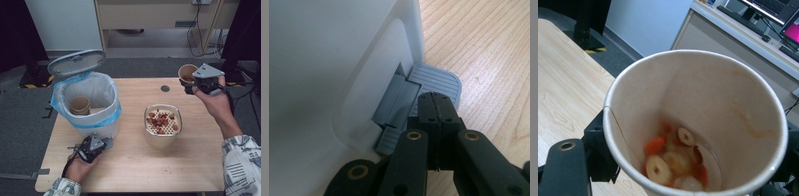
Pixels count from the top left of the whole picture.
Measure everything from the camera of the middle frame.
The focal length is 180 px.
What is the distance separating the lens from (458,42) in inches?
5.71

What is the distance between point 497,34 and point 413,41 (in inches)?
3.20

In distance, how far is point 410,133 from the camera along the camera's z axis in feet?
0.234

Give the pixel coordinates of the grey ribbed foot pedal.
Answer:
(436, 80)

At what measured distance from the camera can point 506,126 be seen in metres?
0.109

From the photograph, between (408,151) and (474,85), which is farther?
(474,85)

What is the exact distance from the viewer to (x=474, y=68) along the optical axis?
5.19 inches

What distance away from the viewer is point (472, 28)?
0.485 ft

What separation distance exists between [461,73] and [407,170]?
0.327ft

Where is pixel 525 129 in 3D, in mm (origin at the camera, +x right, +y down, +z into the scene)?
(80, 20, 106)

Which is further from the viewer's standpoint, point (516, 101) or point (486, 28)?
point (486, 28)

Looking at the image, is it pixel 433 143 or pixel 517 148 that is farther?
pixel 517 148

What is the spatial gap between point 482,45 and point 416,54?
59 millimetres

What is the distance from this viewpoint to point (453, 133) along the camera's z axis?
7.4 centimetres

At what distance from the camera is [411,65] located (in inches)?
4.89

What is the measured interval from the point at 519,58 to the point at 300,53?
0.142 meters

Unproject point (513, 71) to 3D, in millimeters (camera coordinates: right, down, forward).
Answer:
(84, -20, 124)

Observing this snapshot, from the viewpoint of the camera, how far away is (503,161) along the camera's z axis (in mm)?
53
